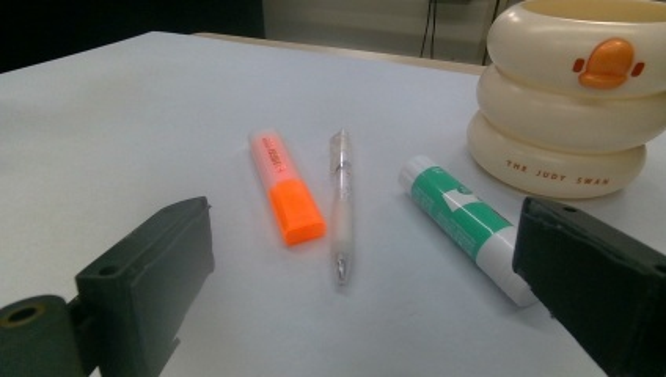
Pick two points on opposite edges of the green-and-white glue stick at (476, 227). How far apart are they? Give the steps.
True size ≈ 2.4 cm
Opposite edges: (459, 245), (495, 210)
Size in the image = √((495 − 459)² + (245 − 210)²) = 50 px
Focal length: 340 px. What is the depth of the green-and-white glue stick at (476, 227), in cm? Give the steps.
Distance = focal length × true size / size in the image = 340 × 2.4 / 50 = 16.3 cm
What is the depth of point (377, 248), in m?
0.18
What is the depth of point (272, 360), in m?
0.14
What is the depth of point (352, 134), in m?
0.28
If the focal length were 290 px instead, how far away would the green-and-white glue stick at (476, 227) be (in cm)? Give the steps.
Distance = focal length × true size / size in the image = 290 × 2.4 / 50 = 13.9 cm
